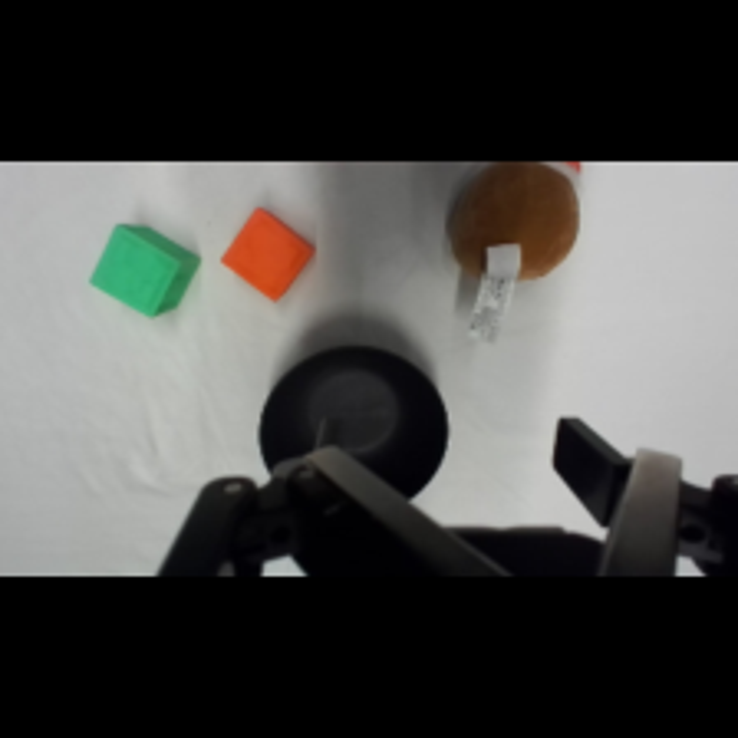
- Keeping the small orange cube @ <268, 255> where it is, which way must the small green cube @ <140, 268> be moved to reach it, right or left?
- right
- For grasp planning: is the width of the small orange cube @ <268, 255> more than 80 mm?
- no
